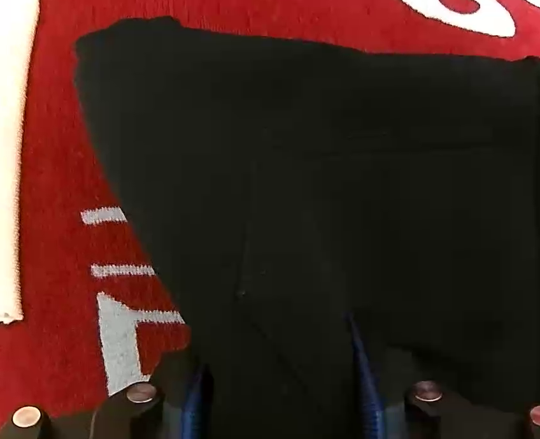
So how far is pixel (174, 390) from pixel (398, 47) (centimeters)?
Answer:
23.6 centimeters
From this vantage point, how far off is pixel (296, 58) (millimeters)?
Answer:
126 millimeters
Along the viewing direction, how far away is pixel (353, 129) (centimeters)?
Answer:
12.9 centimeters
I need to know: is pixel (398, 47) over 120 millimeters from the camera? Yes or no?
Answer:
Yes
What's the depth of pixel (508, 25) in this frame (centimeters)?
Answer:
26.2 centimeters
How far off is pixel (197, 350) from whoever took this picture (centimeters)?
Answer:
10.0 centimeters
